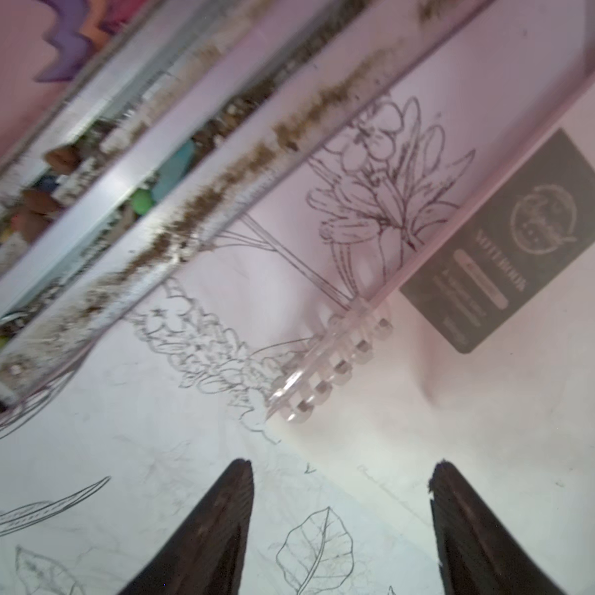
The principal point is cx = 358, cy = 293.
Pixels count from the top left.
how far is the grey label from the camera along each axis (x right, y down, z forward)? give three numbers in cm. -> 5.8, -2.0, 9.7
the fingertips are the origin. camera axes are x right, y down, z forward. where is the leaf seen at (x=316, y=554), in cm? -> -1.2, 5.3, 4.5
